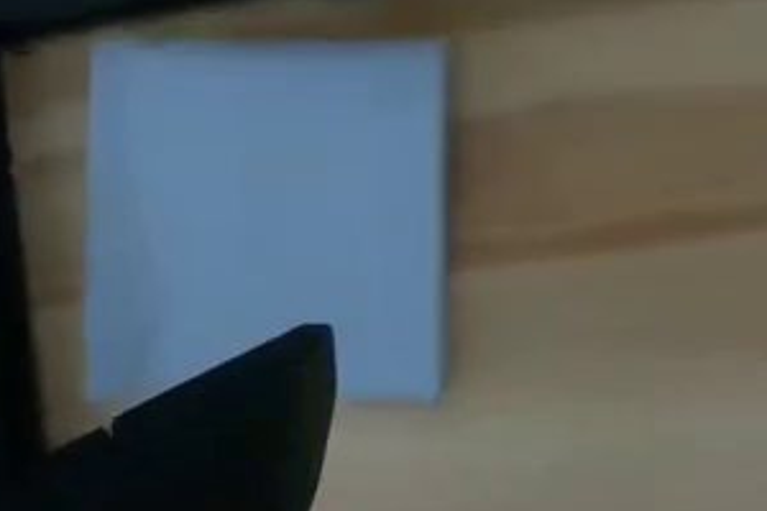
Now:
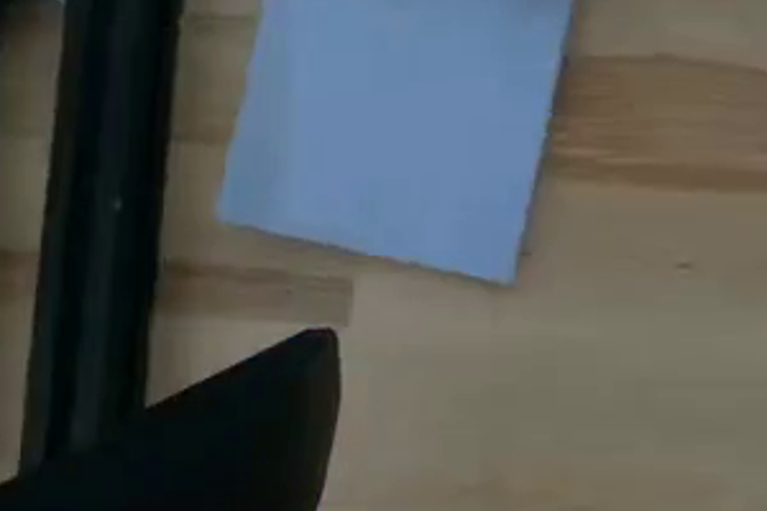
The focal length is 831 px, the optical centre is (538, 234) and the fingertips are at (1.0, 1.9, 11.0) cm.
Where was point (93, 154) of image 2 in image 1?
out of view
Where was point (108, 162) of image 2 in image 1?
out of view
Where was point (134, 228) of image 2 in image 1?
[0, 420]
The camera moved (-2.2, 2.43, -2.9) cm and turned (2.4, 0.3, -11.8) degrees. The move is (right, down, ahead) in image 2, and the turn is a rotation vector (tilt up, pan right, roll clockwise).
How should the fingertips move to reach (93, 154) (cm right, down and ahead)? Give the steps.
In image 1: out of view, so can't triangulate
Depth ~ 20.0 cm
Right of the camera = (x - centre x) * depth / focal length = (93 - 538) * 20.0 / 831 = -10.7 cm
Down from the camera = (y - centre y) * depth / focal length = (154 - 234) * 20.0 / 831 = -1.9 cm
Offset = (right, down, depth) - fingertips = (-10.7, -1.9, 20.0) - (1.0, 1.9, 11.0) = (-11.7, -3.8, 9.0) cm
Would the fingertips close on that exact spot? no
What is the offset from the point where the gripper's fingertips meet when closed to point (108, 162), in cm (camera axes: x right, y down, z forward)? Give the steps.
In image 1: out of view, so can't triangulate
Depth ~ 19.9 cm
Right of the camera = (x - centre x) * depth / focal length = (108 - 538) * 19.9 / 831 = -10.3 cm
Down from the camera = (y - centre y) * depth / focal length = (162 - 234) * 19.9 / 831 = -1.7 cm
Offset = (right, down, depth) - fingertips = (-10.3, -1.7, 19.9) - (1.0, 1.9, 11.0) = (-11.3, -3.6, 8.9) cm
Would the fingertips close on that exact spot? no
